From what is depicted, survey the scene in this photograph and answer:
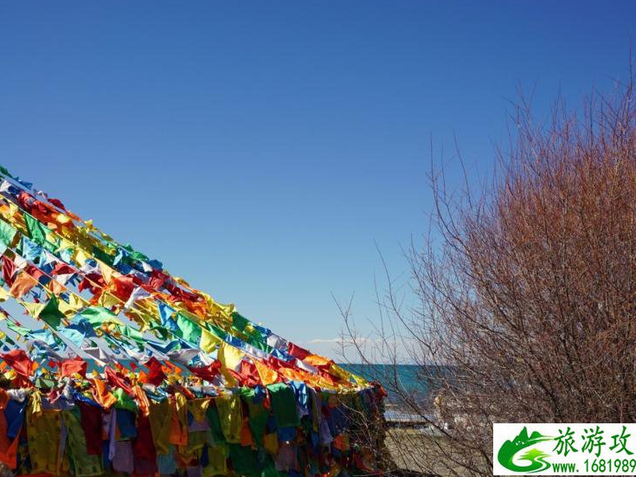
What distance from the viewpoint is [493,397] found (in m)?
5.37

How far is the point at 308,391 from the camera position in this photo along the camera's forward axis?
5.79 metres

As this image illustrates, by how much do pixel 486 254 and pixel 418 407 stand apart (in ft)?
4.22

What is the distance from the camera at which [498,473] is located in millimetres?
4826

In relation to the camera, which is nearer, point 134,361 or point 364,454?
point 134,361

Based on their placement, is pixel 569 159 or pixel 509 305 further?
pixel 569 159

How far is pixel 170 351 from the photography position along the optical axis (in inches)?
211

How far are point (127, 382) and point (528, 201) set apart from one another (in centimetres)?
367

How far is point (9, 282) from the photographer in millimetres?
6098

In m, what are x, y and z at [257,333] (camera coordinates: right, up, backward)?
(-0.69, -1.08, -7.91)

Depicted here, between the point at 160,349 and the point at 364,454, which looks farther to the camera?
the point at 364,454

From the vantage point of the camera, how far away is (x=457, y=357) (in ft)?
18.0

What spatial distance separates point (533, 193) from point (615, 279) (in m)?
0.89

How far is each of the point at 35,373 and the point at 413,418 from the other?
283 centimetres

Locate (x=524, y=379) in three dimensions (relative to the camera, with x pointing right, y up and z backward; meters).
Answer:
(1.50, -1.02, -5.08)

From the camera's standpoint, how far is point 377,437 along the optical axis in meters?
6.71

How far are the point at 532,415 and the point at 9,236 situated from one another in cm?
479

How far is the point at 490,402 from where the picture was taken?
5.41 m

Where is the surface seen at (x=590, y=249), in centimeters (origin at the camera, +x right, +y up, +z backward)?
(190, -8, -491)

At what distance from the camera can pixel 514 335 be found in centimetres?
516

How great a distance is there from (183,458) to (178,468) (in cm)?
9

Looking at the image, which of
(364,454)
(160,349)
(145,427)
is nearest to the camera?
(145,427)

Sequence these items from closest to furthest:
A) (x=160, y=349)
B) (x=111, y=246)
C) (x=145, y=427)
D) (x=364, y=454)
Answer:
(x=145, y=427)
(x=160, y=349)
(x=364, y=454)
(x=111, y=246)
